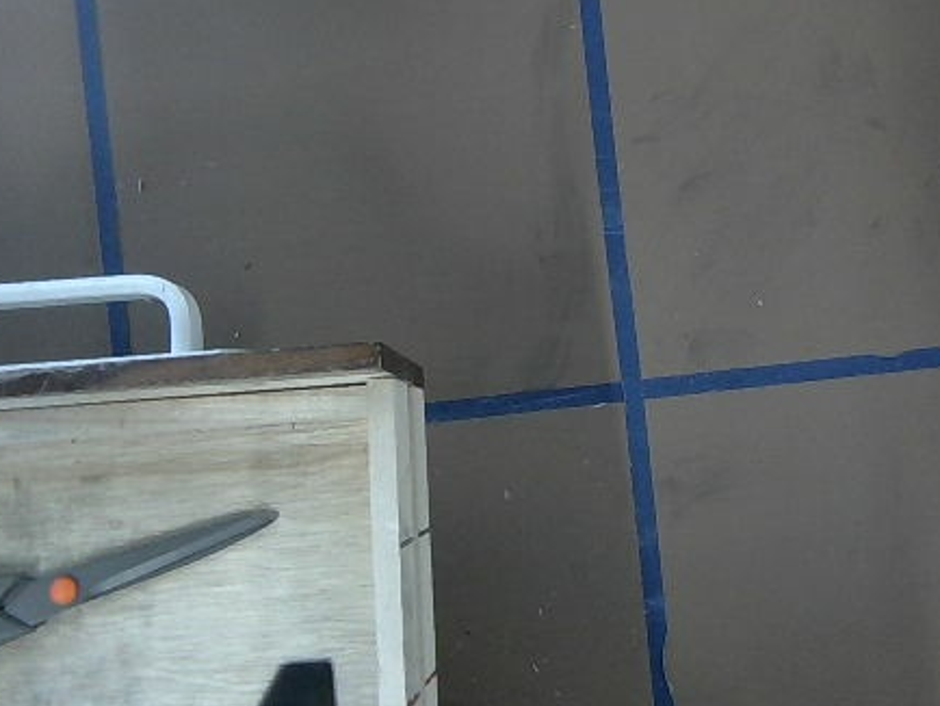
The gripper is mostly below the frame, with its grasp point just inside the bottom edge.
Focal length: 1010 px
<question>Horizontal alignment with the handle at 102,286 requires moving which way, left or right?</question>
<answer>Going by the photo, left.</answer>
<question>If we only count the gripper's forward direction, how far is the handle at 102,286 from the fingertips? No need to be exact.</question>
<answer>The handle at 102,286: 21 cm.</answer>
